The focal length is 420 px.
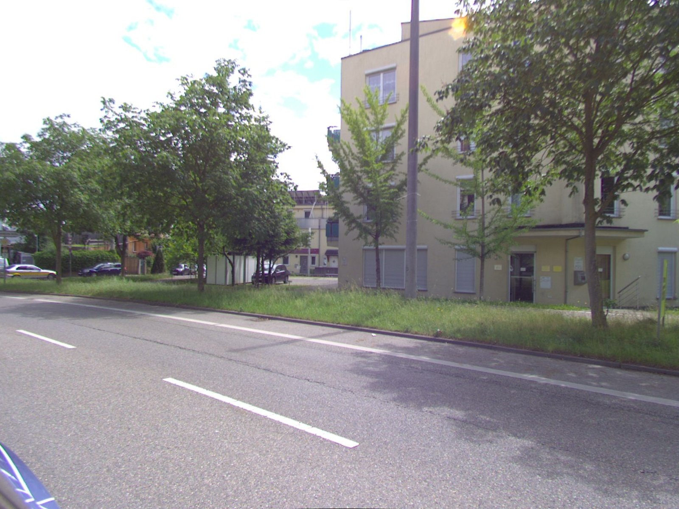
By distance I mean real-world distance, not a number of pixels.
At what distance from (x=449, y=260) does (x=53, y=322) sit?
1491 cm

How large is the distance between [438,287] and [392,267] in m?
2.59

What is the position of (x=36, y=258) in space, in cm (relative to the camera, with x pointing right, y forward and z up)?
(-2781, 3942, -40)

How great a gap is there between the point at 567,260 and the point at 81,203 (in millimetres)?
22468

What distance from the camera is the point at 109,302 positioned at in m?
16.4

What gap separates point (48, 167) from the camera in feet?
66.8

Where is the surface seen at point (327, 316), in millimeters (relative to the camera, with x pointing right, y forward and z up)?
(-294, 10883, -1541)

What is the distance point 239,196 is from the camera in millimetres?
15113

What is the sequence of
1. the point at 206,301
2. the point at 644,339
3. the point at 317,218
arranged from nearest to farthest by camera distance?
1. the point at 644,339
2. the point at 206,301
3. the point at 317,218

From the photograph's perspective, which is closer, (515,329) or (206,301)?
(515,329)

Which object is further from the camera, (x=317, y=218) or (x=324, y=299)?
(x=317, y=218)

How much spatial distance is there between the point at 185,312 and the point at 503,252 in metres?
11.0

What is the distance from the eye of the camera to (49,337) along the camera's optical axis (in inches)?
322

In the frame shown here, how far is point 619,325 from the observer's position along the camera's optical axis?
24.8 feet

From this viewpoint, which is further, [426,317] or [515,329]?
[426,317]

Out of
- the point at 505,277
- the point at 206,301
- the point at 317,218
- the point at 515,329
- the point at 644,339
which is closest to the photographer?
the point at 644,339

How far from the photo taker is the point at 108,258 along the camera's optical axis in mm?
43704

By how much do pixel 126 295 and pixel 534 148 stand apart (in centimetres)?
1539

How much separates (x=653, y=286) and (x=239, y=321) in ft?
54.7

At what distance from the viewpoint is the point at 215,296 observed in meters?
15.0

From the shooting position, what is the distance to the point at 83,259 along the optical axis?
41685 millimetres

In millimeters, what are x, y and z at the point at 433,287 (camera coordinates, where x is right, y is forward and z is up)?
(4370, 19619, -1493)

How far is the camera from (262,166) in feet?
49.3
